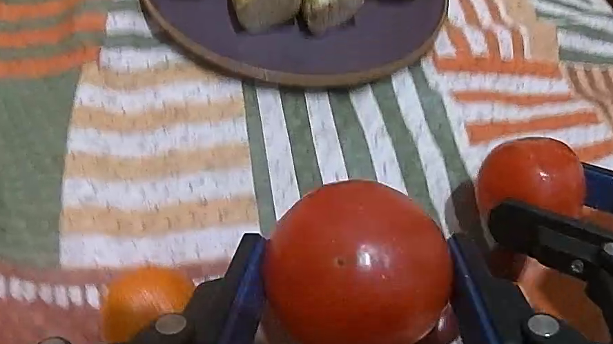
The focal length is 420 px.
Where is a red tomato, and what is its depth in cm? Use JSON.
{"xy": [356, 270], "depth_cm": 9.2}
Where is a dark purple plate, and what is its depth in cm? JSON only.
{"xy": [394, 27], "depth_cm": 24.4}
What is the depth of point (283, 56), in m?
0.21
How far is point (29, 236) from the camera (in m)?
0.13
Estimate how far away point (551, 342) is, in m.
0.07
